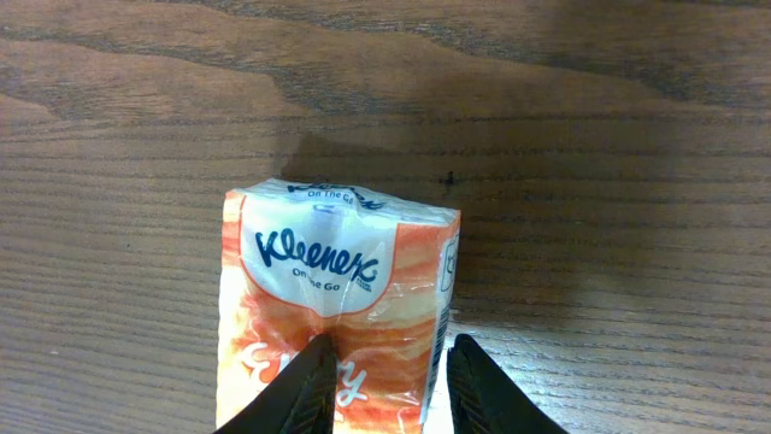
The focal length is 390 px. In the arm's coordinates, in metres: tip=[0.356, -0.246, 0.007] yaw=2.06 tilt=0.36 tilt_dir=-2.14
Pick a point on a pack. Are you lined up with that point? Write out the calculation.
Pack: at (327, 258)
Spot straight below the gripper: (385, 356)
Offset right in the picture ≈ -0.010 m
Offset up in the picture ≈ 0.027 m
Picture right, in the arm's axes = (cos(yaw), sin(yaw)) = (cos(2.06), sin(2.06)) = (-0.470, 0.883)
Picture up, in the arm's axes = (-sin(yaw), cos(yaw)) = (-0.883, -0.470)
Move = offset right · picture right + offset up · picture up = -0.010 · (-0.470, 0.883) + 0.027 · (-0.883, -0.470) = (-0.019, -0.022) m
Target = tip + move = (0.356, -0.246) + (-0.019, -0.022) = (0.337, -0.268) m
Length of the move = √((-0.019)² + (-0.022)²) = 0.029 m
Lined up (within 0.02 m)? 0.029 ≥ 0.02, so no
